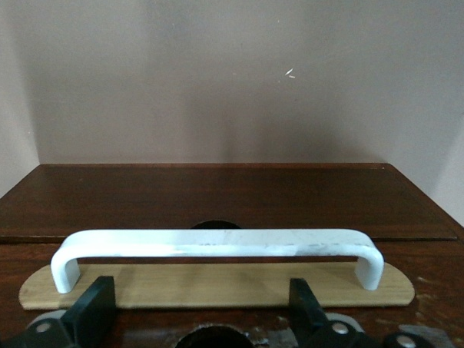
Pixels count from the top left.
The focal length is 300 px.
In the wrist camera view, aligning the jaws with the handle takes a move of 5.1 cm left and 3.4 cm up.
